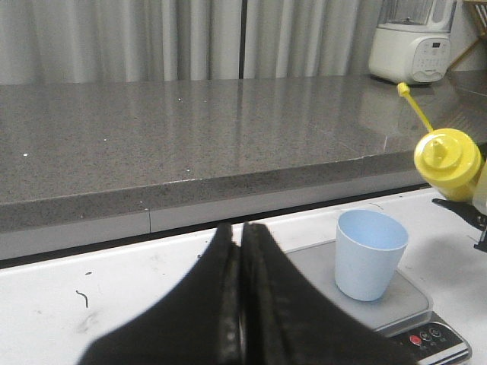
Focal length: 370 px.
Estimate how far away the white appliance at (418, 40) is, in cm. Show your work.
Physical span ≈ 22.3 cm
Endpoints: (375, 35), (449, 44)
Span in the image = sqrt((449 - 375)^2 + (44 - 35)^2) = 75 px
Depth = focal length * physical span / span in the image = 370 * 22.3 / 75 = 110.0 cm
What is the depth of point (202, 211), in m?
0.587
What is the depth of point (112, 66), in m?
1.073
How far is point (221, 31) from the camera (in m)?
1.139
